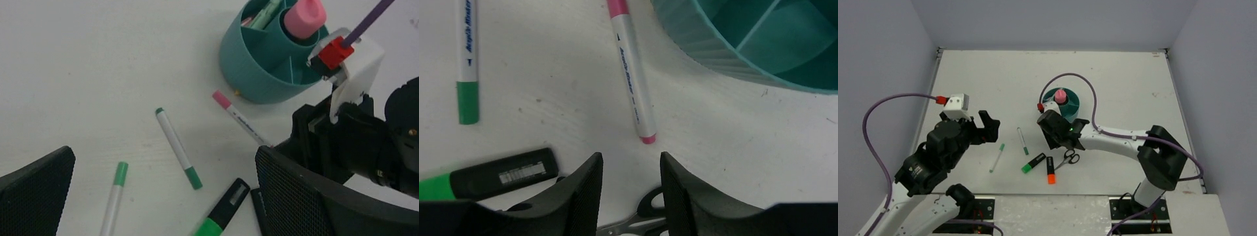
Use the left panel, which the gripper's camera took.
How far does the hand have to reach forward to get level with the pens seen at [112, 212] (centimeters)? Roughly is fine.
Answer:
8
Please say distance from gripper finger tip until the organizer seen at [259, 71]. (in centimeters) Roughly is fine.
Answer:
28
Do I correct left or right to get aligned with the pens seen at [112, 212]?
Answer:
left
